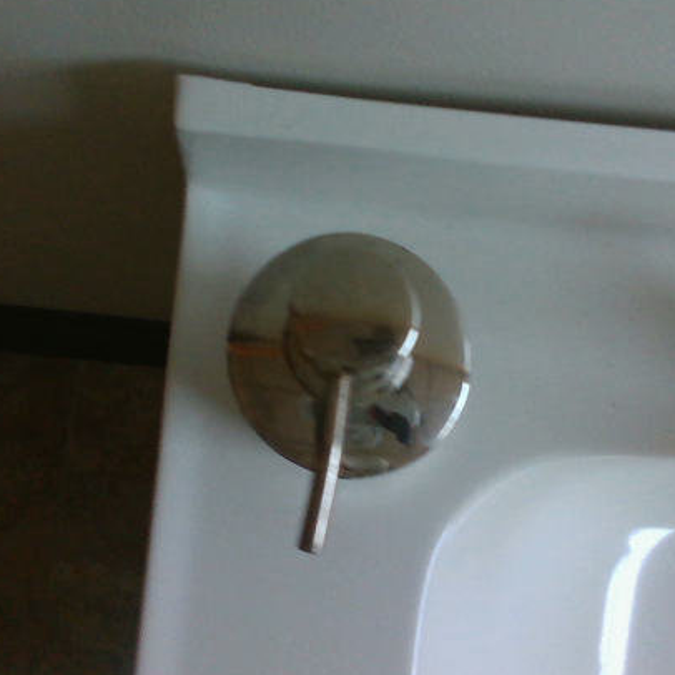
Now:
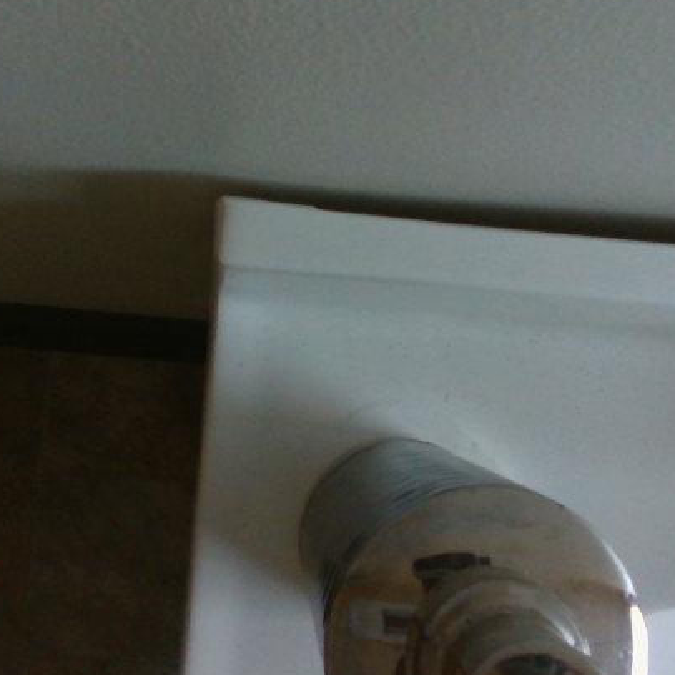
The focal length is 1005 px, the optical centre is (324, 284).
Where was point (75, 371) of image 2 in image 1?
[100, 378]
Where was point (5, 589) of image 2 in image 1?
[28, 584]
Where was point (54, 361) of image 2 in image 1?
[80, 369]
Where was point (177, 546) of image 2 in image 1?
hidden
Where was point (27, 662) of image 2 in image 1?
[46, 656]
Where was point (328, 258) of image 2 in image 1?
[267, 133]
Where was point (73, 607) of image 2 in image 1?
[92, 603]
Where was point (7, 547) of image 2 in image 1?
[31, 544]
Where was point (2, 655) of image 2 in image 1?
[23, 648]
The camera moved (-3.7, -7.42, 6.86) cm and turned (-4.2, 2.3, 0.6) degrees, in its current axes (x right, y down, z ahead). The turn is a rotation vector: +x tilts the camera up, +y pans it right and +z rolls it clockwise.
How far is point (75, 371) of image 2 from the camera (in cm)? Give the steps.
Match in image 1: (100, 378)
Lens distortion: small
Without the rotation = (100, 378) rotated by (4.2, -2.3, -0.6) degrees = (59, 307)
Disparity in y = 307 - 371 = -64 px
Pixels from centre = 307 - 284 = 23 px
Depth = (focal length * move down - pixels from centre * move ahead) / disparity = (1005 * (-7.42) - 23 * 6.86) / (-64) = (-7457.1 - 157.78) / (-64) = -7614.88 / (-64) = 119.0 cm
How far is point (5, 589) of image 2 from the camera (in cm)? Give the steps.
Match in image 1: (28, 584)
Lens distortion: small
Without the rotation = (28, 584) rotated by (4.2, -2.3, -0.6) degrees = (-7, 512)
Disparity in y = 512 - 589 = -77 px
Pixels from centre = 512 - 284 = 228 px
Depth = (focal length * move down - pixels from centre * move ahead) / disparity = (1005 * (-7.42) - 228 * 6.86) / (-77) = (-7457.1 - 1564.08) / (-77) = -9021.18 / (-77) = 117.2 cm
